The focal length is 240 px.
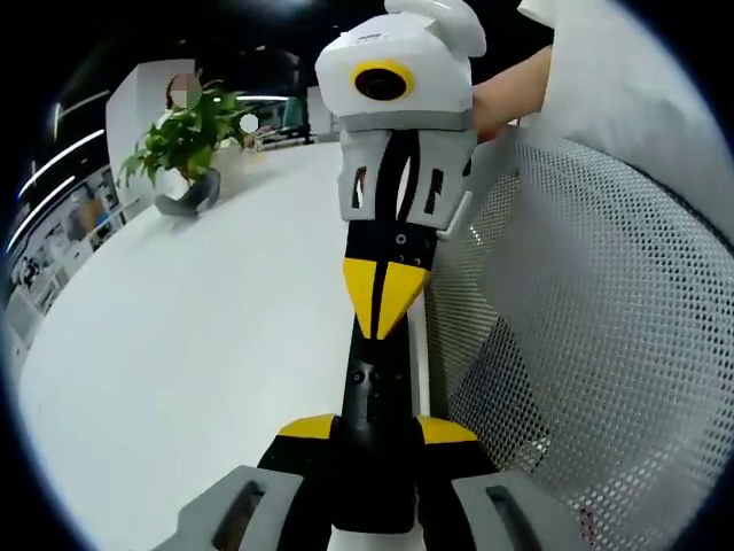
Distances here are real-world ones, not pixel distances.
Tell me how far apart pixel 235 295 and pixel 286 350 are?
0.094m

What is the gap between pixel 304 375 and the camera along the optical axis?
14.7cm

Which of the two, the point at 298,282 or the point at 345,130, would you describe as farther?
the point at 298,282

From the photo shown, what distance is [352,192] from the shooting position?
0.132 metres

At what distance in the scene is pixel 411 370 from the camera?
0.492 feet

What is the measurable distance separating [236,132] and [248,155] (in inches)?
3.81

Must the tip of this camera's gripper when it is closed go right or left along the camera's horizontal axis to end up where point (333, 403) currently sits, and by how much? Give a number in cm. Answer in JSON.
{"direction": "left", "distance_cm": 2.5}

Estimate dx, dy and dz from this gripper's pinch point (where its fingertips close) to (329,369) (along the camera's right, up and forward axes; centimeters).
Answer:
(-3.0, 0.3, 2.7)

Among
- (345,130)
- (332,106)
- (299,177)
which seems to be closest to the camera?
(332,106)

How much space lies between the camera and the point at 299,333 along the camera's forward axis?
0.174 m

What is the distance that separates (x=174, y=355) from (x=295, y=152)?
3.789 feet

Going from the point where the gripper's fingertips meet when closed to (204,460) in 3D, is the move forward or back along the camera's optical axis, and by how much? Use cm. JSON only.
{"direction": "back", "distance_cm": 3.1}

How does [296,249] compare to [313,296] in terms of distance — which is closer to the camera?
[313,296]

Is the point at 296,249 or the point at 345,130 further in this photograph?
the point at 296,249

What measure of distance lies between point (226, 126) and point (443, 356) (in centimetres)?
62.5

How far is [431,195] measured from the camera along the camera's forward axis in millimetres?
121

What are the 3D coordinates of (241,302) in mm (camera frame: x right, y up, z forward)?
(-128, -5, 198)

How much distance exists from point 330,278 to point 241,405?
136mm

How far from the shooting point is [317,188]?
0.440 m

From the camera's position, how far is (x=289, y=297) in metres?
0.203

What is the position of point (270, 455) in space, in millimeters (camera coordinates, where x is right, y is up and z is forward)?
(-38, -55, 65)

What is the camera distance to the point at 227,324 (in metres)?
0.178

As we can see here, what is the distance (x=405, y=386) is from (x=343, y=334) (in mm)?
67

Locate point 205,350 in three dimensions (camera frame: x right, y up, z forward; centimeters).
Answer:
(-14.1, -4.4, 15.7)

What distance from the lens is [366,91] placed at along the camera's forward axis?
0.084m

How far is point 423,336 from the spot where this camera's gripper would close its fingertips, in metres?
0.061

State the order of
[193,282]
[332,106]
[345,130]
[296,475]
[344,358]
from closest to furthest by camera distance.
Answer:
1. [296,475]
2. [332,106]
3. [345,130]
4. [344,358]
5. [193,282]
